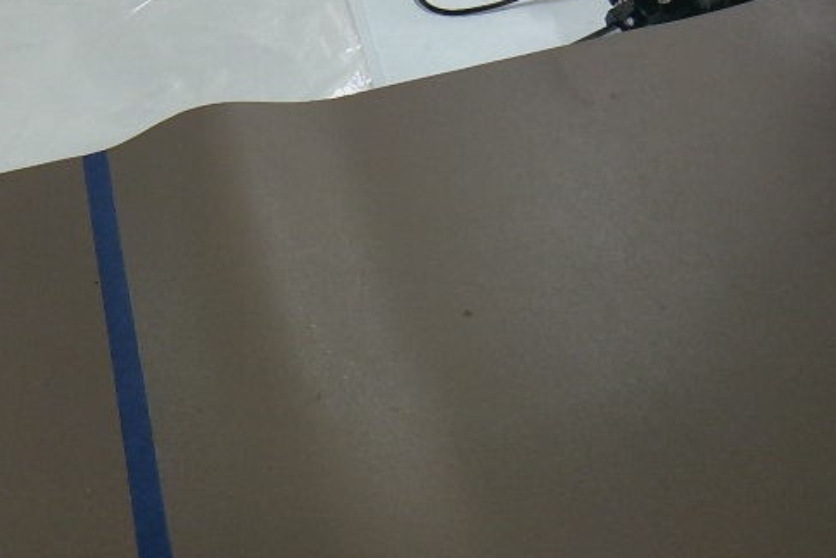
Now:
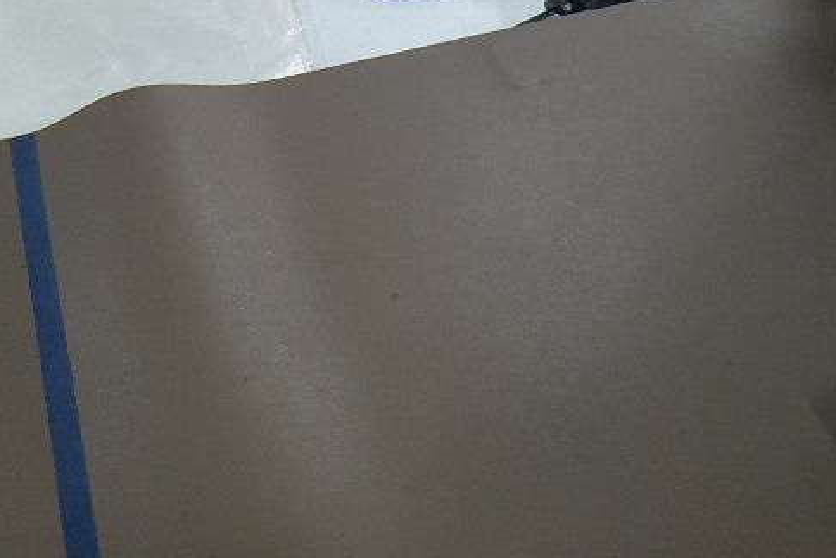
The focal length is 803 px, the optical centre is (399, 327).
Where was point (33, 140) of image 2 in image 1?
[106, 158]
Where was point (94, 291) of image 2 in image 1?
[166, 307]
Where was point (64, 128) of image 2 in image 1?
[136, 146]
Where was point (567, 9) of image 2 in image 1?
[629, 24]
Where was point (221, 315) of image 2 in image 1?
[292, 332]
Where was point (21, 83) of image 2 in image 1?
[86, 102]
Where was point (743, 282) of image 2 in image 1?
[826, 301]
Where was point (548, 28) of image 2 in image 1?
[616, 43]
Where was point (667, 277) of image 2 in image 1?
[746, 295]
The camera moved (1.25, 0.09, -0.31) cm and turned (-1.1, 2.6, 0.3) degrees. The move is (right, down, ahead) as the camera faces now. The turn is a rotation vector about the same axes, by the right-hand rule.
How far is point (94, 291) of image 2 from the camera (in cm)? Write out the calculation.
Same point in image 1: (166, 307)
Lens distortion: small
With the camera's turn undone = (166, 307) rotated by (1.1, -2.6, -0.3) degrees = (126, 292)
Disparity in x = 126 − 94 = 32 px
Pixels from centre = 126 − 399 = -273 px
Depth = (focal length × move right − pixels from centre × move ahead) ÷ disparity = (803 × 1.25 − (-273) × (-0.31)) ÷ 32 = (1003.75 − 84.63) ÷ 32 = 919.12 ÷ 32 = 28.7 cm
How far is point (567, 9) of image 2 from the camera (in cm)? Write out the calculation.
Same point in image 1: (629, 24)
Lens distortion: small
With the camera's turn undone = (629, 24) rotated by (1.1, -2.6, -0.3) degrees = (590, 9)
Disparity in x = 590 − 567 = 23 px
Pixels from centre = 590 − 399 = 191 px
Depth = (focal length × move right − pixels from centre × move ahead) ÷ disparity = (803 × 1.25 − 191 × (-0.31)) ÷ 23 = (1003.75 − (-59.21)) ÷ 23 = 1062.96 ÷ 23 = 46.2 cm
